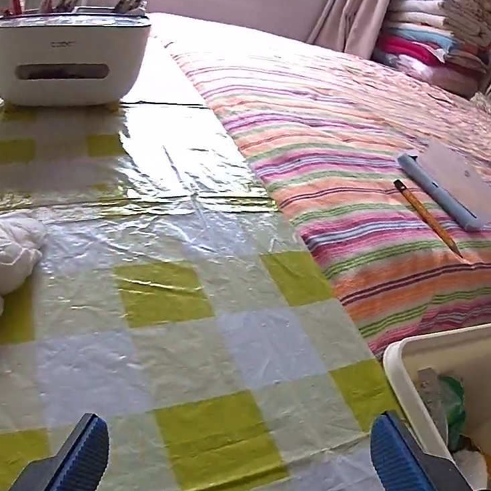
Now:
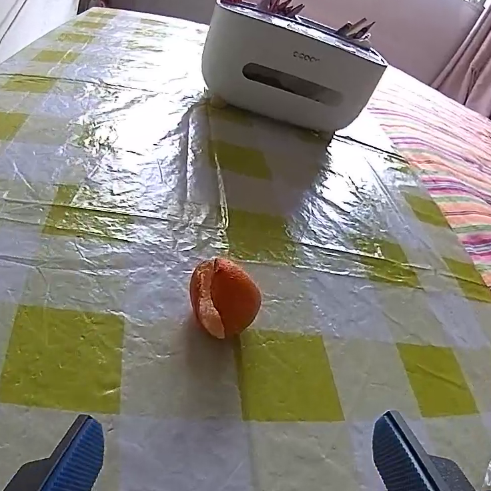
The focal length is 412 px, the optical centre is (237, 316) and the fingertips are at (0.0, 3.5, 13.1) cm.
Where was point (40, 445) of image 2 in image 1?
out of view
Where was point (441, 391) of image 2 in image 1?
[162, 302]
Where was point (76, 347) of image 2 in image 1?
out of view
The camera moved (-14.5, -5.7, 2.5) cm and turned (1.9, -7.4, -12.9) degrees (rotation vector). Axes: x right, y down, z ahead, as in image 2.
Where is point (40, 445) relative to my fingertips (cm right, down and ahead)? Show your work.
In image 1: out of view, so can't triangulate
Depth by eye: about 15.0 cm
Right of the camera: about -8.2 cm
Down from the camera: about 5.3 cm
Offset = (right, down, depth) - fingertips = (-8.2, 5.3, 15.0) - (0.0, 3.5, 13.1) = (-8.2, 1.8, 1.9) cm
If I closed now, would that point be between the fingertips? no
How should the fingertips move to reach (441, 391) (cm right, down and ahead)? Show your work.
In image 1: (162, 302)
Lens distortion: too large to triangulate
Depth by eye: about 24.3 cm
Right of the camera: about 13.4 cm
Down from the camera: about 4.9 cm
Offset = (right, down, depth) - fingertips = (13.4, 4.9, 24.3) - (0.0, 3.5, 13.1) = (13.4, 1.4, 11.2) cm
If I closed now, would that point be between the fingertips? no
